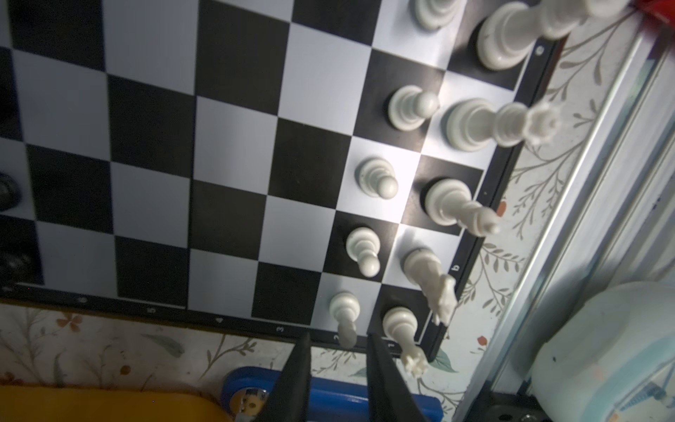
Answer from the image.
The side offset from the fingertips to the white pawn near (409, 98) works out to 2.8 cm right.
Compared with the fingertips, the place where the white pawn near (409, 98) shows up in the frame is higher.
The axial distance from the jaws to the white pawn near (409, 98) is 3.5 cm.
